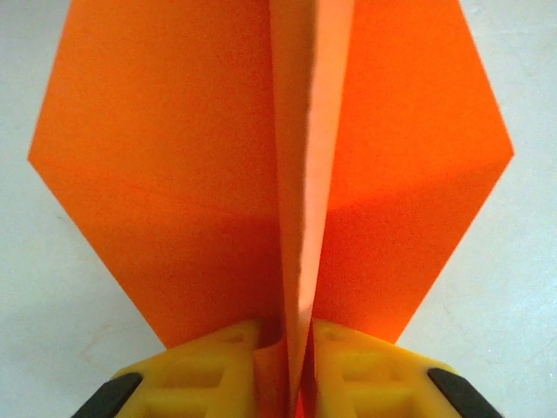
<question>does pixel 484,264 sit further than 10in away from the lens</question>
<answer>No.</answer>
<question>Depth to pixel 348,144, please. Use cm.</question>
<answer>Around 7cm.</answer>
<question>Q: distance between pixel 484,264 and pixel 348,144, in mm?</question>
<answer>Around 67mm.</answer>
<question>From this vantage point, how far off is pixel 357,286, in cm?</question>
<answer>Around 9cm.</answer>
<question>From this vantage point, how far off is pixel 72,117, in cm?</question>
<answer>Around 7cm.</answer>
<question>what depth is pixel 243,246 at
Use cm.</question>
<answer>Around 8cm.</answer>
